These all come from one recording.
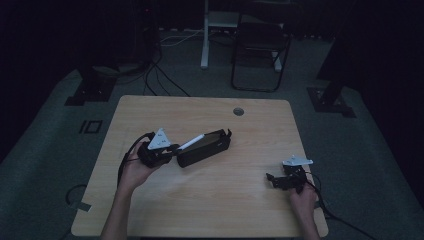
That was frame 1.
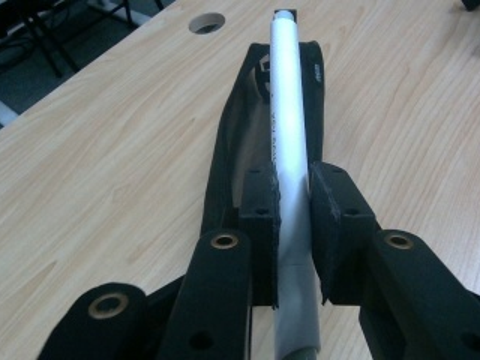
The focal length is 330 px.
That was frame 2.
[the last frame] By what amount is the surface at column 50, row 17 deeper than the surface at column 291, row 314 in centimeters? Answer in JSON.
{"estimate_cm": 171.6}
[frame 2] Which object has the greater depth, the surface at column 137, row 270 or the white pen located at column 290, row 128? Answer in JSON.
{"estimate": "surface at column 137, row 270"}
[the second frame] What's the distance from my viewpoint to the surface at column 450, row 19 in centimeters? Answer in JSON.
{"estimate_cm": 35.4}
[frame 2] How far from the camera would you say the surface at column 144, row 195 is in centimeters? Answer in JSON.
{"estimate_cm": 29.3}
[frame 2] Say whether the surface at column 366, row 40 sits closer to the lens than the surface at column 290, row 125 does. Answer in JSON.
{"estimate": false}
